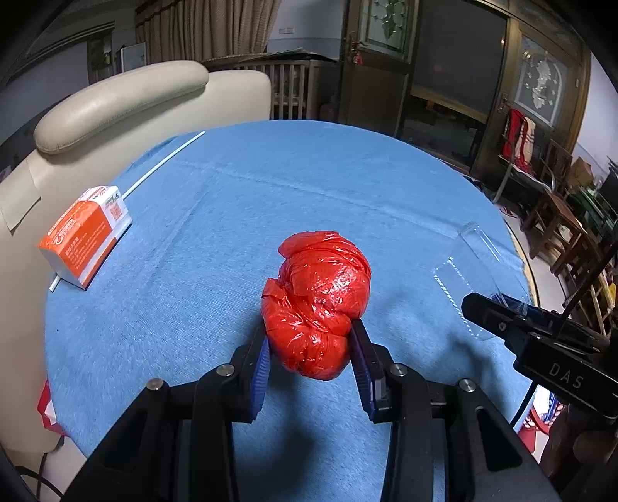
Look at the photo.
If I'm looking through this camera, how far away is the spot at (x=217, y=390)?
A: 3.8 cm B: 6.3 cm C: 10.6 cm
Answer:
B: 6.3 cm
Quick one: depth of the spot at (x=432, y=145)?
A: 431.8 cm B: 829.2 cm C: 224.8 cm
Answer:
C: 224.8 cm
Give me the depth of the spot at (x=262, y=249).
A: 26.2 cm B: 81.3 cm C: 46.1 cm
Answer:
A: 26.2 cm
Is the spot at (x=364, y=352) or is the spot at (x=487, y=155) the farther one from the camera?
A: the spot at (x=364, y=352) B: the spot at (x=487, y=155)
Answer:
B: the spot at (x=487, y=155)
